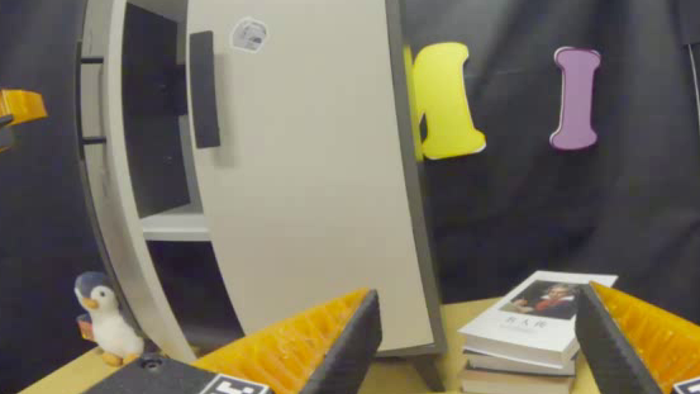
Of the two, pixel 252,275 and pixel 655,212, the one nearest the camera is pixel 252,275.
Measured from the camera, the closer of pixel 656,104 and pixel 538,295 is pixel 538,295.
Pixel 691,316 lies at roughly 85.4 cm from the camera.
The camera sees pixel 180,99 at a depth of 78.2 cm.
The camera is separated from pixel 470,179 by 92.8 cm.
